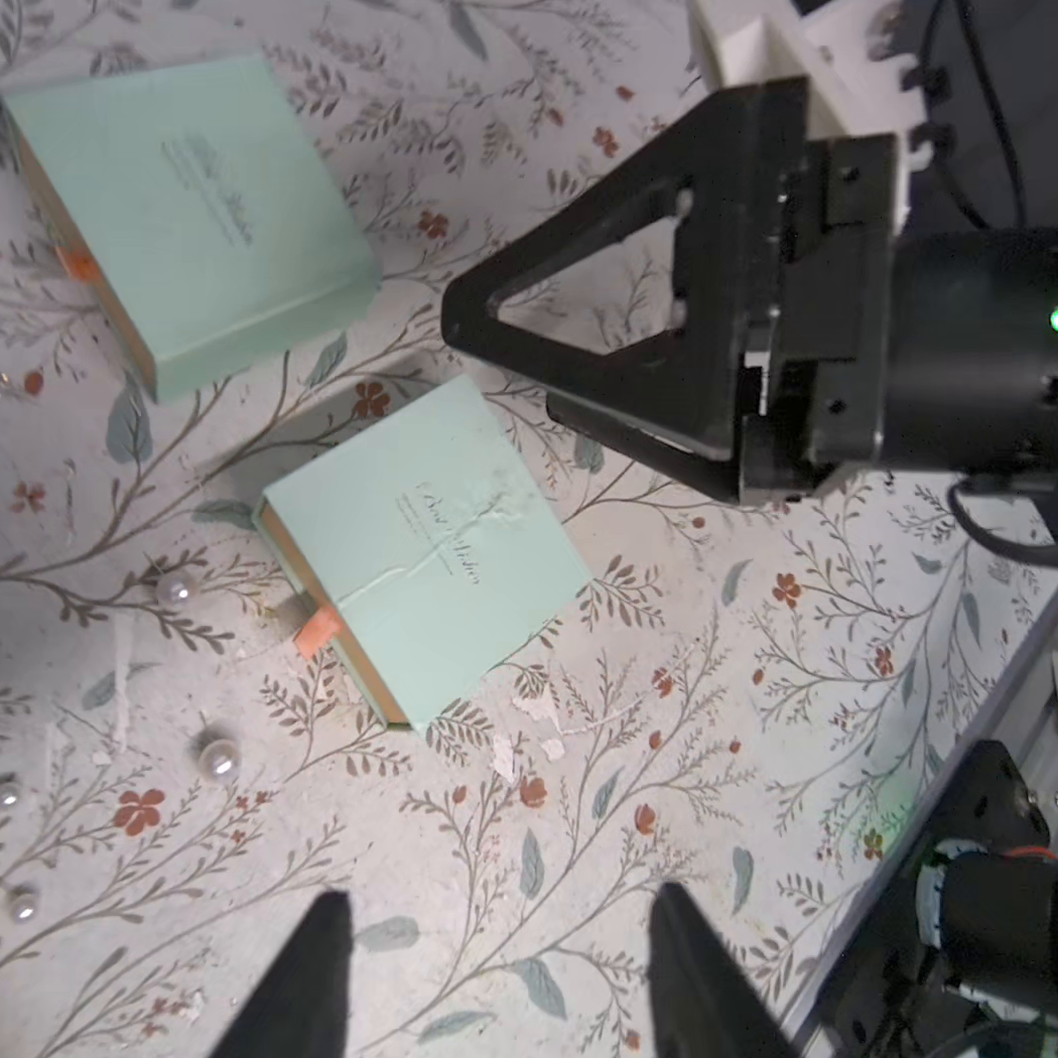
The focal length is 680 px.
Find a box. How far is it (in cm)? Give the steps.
Pixel: (411, 530)
Edge pixels: (354, 437), (495, 663)
Size in pixels = √((495 - 354)² + (663 - 437)²) = 266 px
True size ≈ 8.9 cm
Distance from the camera = focal length × true size / size in pixels = 680 × 8.9 / 266 = 22.8 cm
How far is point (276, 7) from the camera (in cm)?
30.1
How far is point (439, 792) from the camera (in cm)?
26.0
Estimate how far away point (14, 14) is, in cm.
25.1
